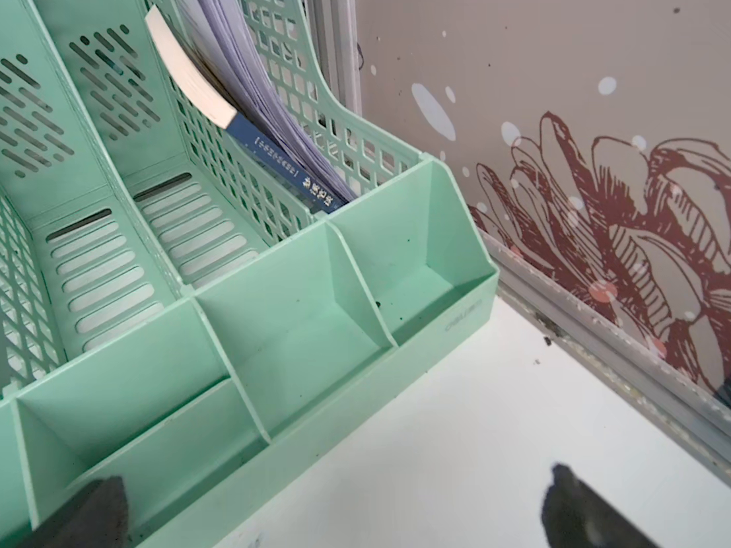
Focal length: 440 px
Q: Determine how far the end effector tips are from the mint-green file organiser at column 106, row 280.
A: 31.3 centimetres
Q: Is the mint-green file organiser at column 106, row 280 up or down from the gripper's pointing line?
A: down
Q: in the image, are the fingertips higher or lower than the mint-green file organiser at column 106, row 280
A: lower
